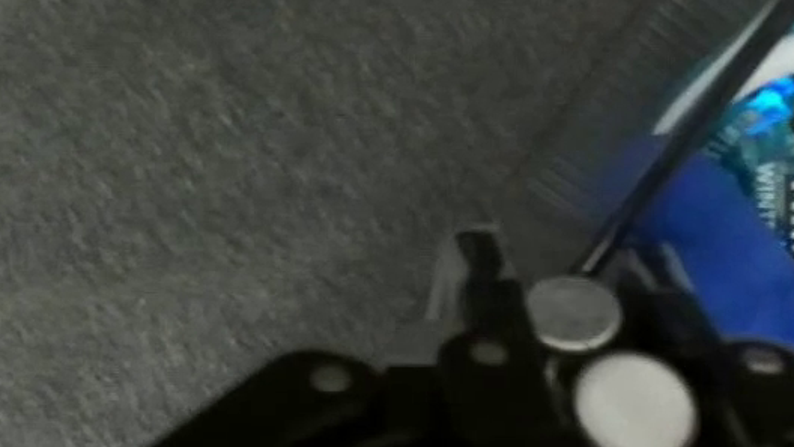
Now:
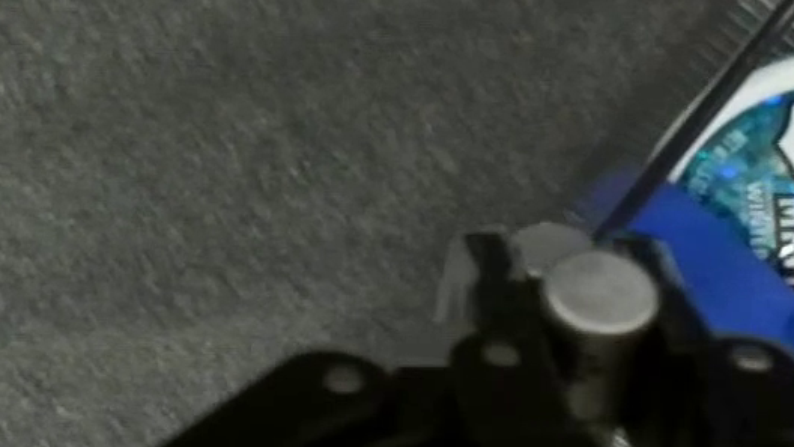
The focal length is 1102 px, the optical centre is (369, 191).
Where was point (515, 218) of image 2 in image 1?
[463, 169]
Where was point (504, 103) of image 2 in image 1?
[445, 41]
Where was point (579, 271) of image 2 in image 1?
moved
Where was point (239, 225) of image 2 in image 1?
[170, 176]
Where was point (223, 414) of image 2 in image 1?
on the gripper
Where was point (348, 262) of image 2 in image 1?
[286, 214]
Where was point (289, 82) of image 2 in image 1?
[217, 23]
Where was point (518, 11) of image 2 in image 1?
out of view
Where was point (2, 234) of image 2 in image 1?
out of view
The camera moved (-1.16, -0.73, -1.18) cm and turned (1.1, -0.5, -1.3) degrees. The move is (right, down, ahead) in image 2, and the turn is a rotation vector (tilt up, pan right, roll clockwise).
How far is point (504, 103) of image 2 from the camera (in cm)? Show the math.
Same point in image 1: (445, 41)
Lens distortion: small
With the camera's turn undone = (445, 41) rotated by (-1.1, 0.5, 1.3) degrees = (458, 64)
Disparity in x = 458 - 504 = -46 px
Pixels from centre = 458 - 369 = 89 px
Depth = (focal length * move right - pixels from centre * move ahead) / disparity = (1102 * (-1.16) - 89 * (-1.18)) / (-46) = (-1278.32 - (-105.02)) / (-46) = -1173.3 / (-46) = 25.5 cm
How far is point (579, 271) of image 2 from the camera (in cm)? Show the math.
Same point in image 1: it moved, so can't triangulate
Estimated depth ~ 14.9 cm
